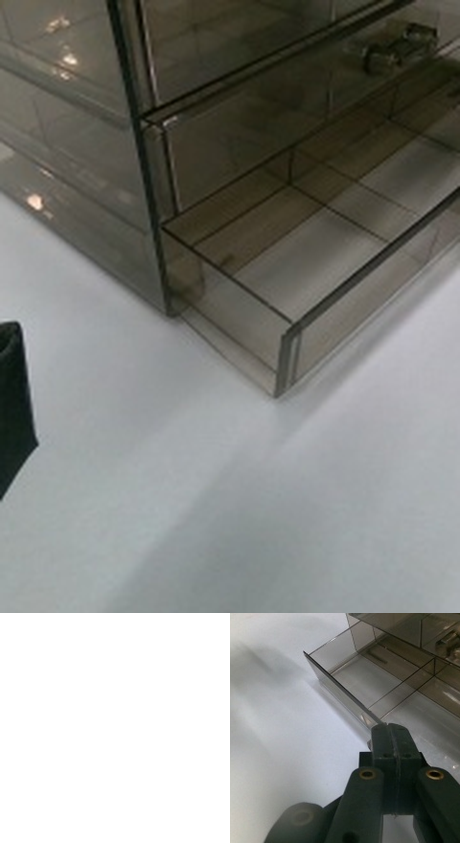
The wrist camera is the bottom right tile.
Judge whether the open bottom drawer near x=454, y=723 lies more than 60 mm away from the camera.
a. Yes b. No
a
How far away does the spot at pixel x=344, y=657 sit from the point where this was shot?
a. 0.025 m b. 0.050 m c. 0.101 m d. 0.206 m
d
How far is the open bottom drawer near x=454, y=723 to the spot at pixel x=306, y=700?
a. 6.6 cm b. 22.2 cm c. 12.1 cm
c
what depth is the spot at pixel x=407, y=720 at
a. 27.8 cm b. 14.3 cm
b
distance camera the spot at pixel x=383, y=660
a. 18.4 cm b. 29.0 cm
a
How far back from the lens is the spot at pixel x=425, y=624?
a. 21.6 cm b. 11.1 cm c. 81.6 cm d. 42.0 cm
b
